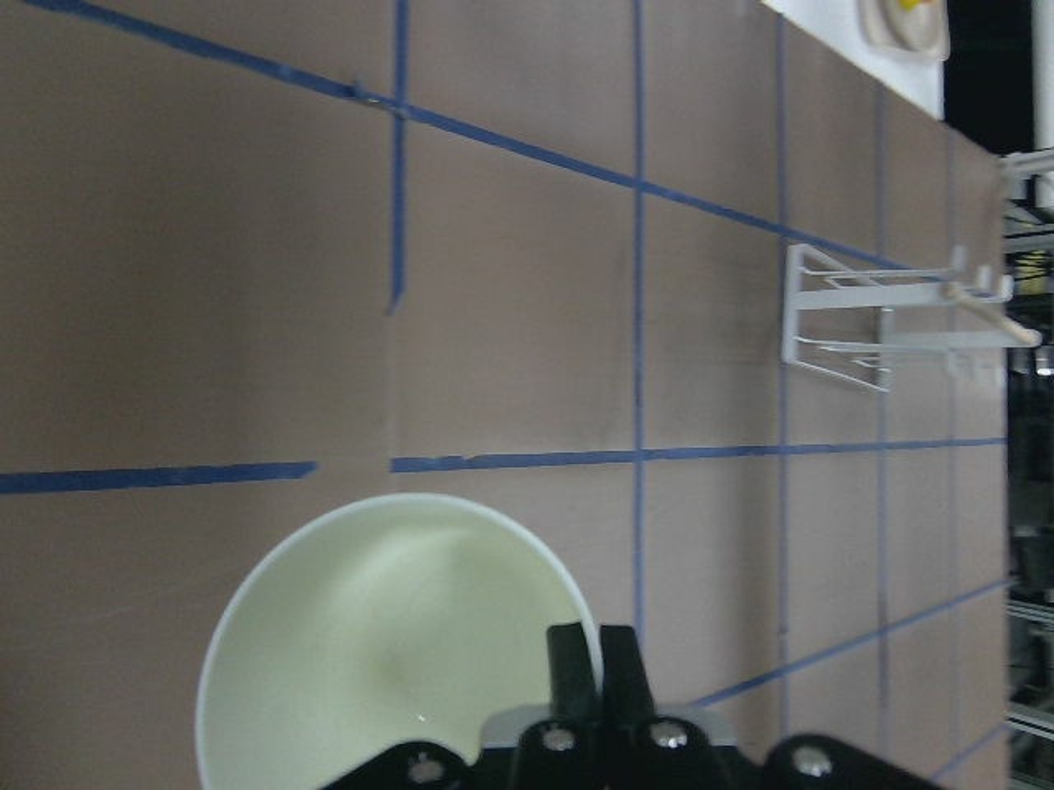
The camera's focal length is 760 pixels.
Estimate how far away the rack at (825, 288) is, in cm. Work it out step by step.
Actual size ≈ 26.2 cm
Edges: (785, 315), (1017, 323)
Apparent size = √((1017 − 785)² + (323 − 315)²) = 232 px
Depth = focal length × actual size ÷ apparent size = 760 × 26.2 ÷ 232 = 85.8 cm
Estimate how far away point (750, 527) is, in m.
0.79
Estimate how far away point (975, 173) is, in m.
1.20
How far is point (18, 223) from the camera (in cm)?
36.8
